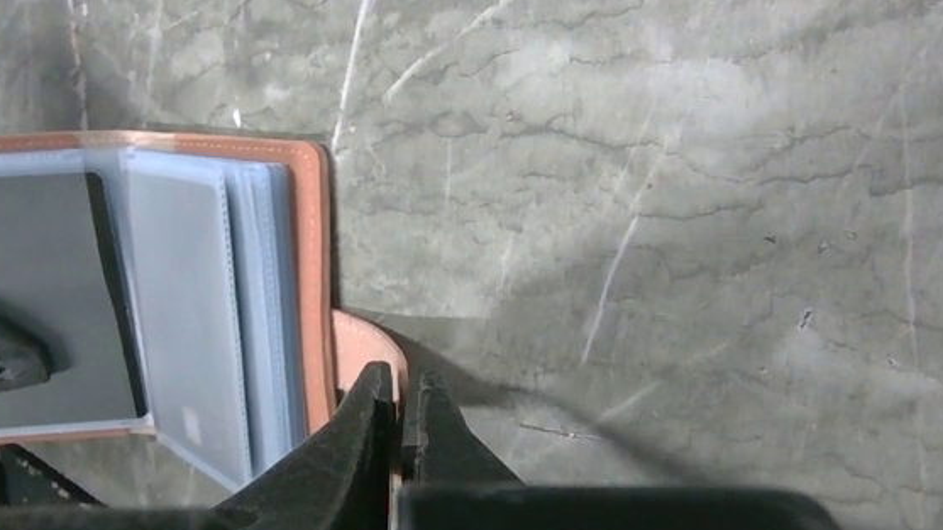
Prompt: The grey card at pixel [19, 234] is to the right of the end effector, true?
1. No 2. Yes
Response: 1. No

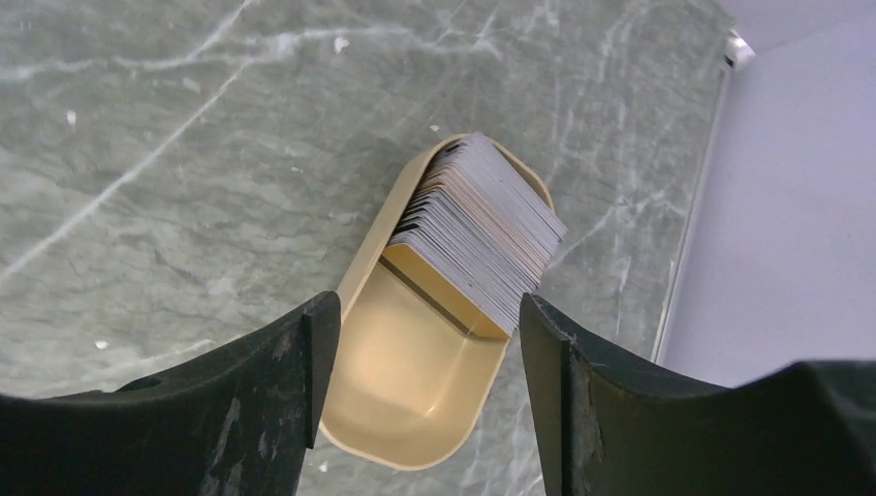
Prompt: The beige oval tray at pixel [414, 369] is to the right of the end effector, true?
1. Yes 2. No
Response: 2. No

